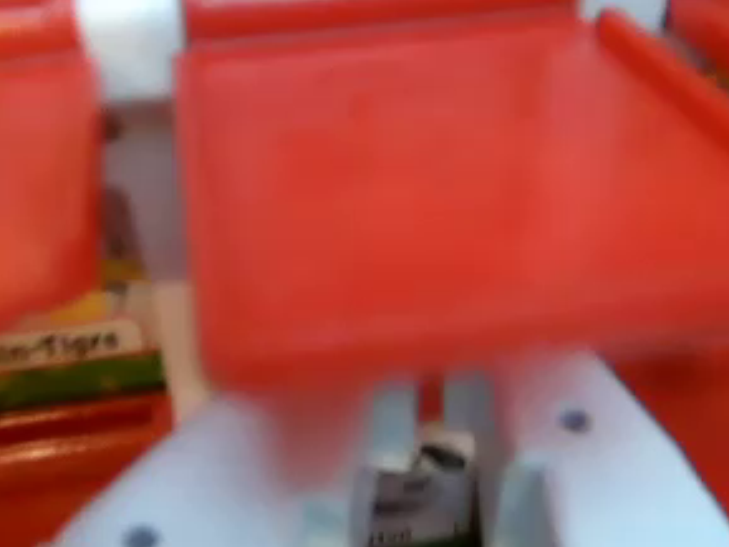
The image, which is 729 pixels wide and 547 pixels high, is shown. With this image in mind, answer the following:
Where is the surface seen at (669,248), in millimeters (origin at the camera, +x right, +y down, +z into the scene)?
(12, -1, 36)

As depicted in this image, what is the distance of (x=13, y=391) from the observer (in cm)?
7.9

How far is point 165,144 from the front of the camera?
0.197 ft

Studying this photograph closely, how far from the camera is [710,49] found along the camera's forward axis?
0.053m

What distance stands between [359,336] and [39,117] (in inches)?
0.91

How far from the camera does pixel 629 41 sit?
0.050m

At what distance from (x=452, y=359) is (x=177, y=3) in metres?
0.029

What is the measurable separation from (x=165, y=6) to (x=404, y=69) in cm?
1.5

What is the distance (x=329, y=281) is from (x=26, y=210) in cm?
1.4

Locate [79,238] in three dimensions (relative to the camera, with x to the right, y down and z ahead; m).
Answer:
(-0.012, -0.002, 0.037)

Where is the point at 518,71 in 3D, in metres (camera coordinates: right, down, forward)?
(0.009, -0.011, 0.048)

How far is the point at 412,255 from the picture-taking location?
0.037 metres

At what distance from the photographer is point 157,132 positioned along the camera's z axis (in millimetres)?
59

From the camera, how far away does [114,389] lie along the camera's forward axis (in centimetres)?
8.1

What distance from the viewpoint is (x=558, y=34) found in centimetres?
5.2

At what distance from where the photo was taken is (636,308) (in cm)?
3.4
